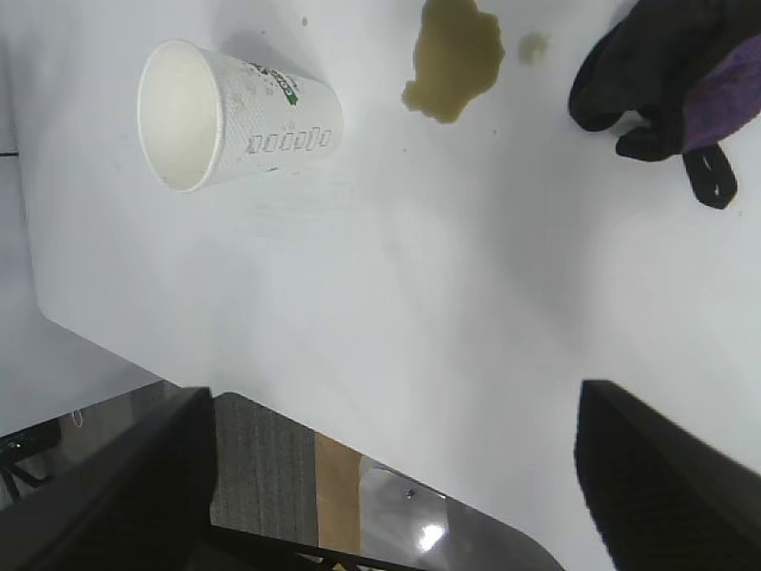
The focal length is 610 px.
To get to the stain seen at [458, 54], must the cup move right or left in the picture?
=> right
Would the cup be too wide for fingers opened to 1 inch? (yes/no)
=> yes
